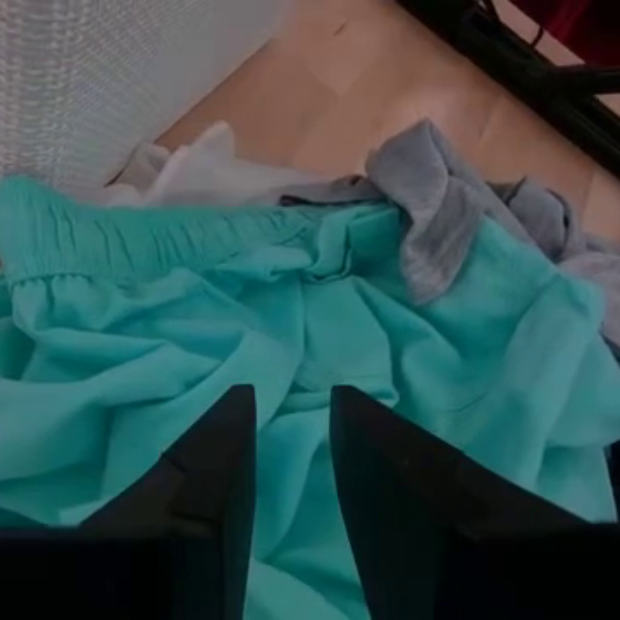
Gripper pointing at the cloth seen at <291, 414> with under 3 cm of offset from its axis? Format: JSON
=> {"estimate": false}
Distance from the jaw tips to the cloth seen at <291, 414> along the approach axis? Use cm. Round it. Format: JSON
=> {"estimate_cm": 9}
